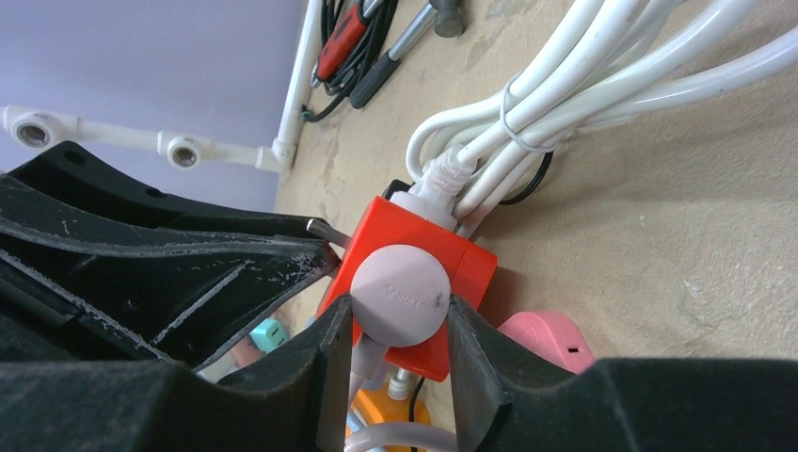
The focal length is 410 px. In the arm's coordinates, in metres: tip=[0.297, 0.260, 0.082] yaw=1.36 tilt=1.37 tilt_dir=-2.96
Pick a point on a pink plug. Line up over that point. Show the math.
Pink plug: at (541, 330)
Spot straight below the gripper: (401, 304)
Error right in the picture: about 0.015 m
Error up in the picture: about -0.008 m
Picture right, in the arm's axes = (cos(yaw), sin(yaw)) = (cos(1.36), sin(1.36)) = (0.209, 0.978)
Picture up, in the arm's axes = (-sin(yaw), cos(yaw)) = (-0.978, 0.209)
Move = error right * picture right + error up * picture up = 0.015 * (0.209, 0.978) + (-0.008) * (-0.978, 0.209) = (0.011, 0.013) m
Goal = tip + move = (0.297, 0.260) + (0.011, 0.013) = (0.308, 0.273) m
Length of the move = sqrt(0.011^2 + 0.013^2) = 0.017 m
Lined up already (within 0.02 m)? 0.017 < 0.02, so yes
